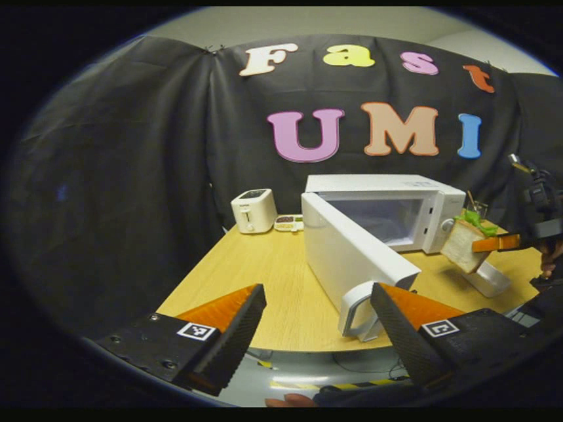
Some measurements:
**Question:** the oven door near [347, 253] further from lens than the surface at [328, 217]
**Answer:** No

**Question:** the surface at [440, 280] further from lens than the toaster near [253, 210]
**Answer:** No

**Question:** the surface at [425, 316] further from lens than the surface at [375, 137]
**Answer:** No

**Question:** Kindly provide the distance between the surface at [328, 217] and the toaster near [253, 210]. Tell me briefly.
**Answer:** 45.8 centimetres or so.

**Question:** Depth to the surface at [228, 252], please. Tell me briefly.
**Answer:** Somewhere near 64.2 centimetres.

